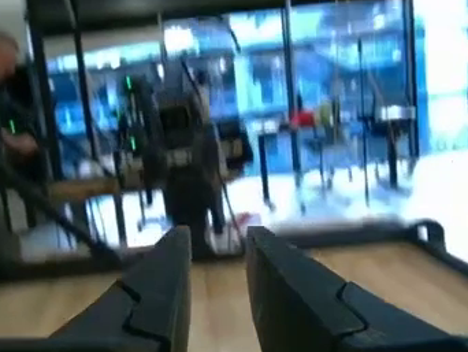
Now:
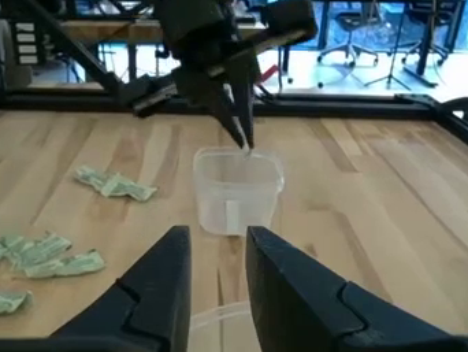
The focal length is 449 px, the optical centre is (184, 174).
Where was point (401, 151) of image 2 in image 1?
[379, 276]
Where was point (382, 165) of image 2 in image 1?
hidden
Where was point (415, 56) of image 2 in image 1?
[385, 167]
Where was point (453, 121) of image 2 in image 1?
[421, 238]
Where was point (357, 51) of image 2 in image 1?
[331, 168]
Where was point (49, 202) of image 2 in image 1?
out of view
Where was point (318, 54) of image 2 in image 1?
[295, 176]
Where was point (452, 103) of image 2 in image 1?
[416, 224]
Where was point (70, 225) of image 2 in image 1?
out of view
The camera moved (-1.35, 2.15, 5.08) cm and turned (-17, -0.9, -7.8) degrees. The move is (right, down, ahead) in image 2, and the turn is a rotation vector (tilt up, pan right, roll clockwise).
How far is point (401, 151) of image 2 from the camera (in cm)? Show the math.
Same point in image 1: (379, 276)
Lens distortion: small
Without the rotation = (379, 276) rotated by (17, 0.9, 7.8) degrees = (375, 167)
Parallax in x = 375 - 401 = -26 px
Pixels from centre = 375 - 184 = 191 px
Depth = (focal length * move right - pixels from centre * move ahead) / parallax = (449 * (-1.35) - 191 * 5.08) / (-26) = (-606.15 - 970.28) / (-26) = -1576.43 / (-26) = 60.6 cm
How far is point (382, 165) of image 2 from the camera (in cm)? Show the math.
Same point in image 1: hidden, so can't triangulate
Depth by eye ≈ 55.9 cm
